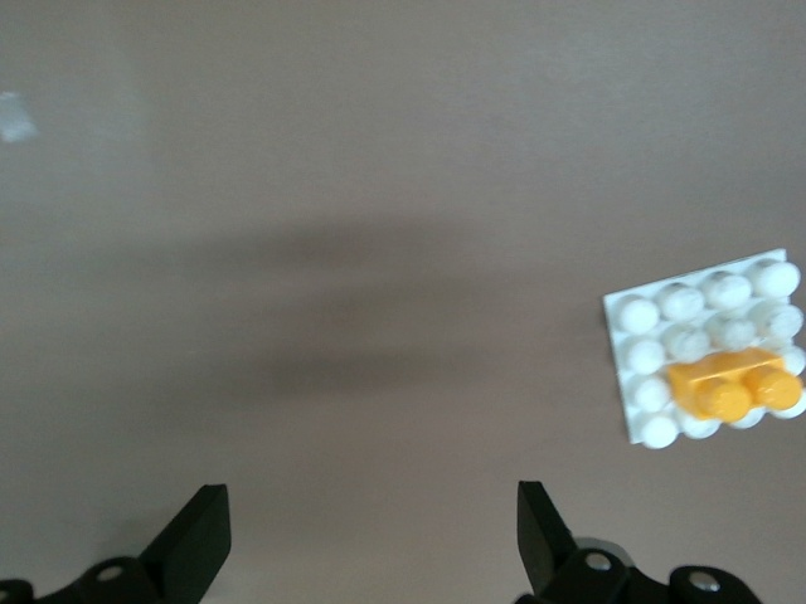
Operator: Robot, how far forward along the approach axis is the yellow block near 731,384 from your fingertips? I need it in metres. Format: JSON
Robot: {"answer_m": 0.149}
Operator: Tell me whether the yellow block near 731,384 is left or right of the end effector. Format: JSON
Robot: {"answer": "right"}
